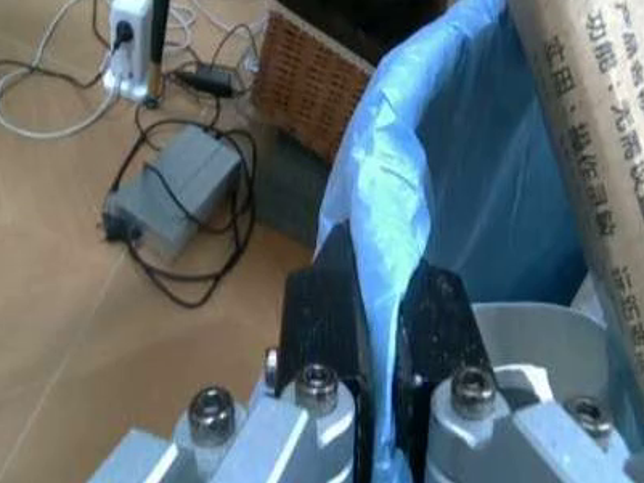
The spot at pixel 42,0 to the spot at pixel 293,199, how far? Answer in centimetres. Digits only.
79.1
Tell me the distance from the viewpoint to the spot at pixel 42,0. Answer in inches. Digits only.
50.6
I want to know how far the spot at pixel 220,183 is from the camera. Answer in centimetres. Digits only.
101.4
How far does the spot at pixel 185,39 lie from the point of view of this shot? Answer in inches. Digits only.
53.5
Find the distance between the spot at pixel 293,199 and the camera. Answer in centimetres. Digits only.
101.6
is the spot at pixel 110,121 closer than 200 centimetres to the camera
yes
